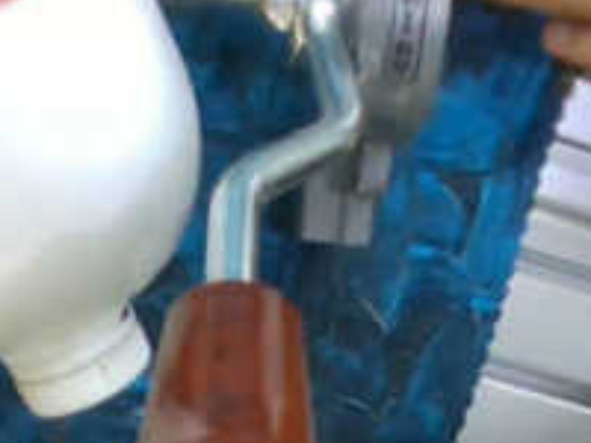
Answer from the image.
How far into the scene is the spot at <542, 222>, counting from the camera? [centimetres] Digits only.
46.8

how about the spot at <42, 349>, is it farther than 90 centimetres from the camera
no

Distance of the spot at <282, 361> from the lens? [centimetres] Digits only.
25.5

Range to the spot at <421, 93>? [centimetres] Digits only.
36.6

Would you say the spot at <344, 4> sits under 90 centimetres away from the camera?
yes

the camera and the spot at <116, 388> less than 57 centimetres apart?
yes

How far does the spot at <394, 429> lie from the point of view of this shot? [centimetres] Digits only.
46.9

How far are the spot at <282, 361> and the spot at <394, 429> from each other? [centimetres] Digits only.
22.2

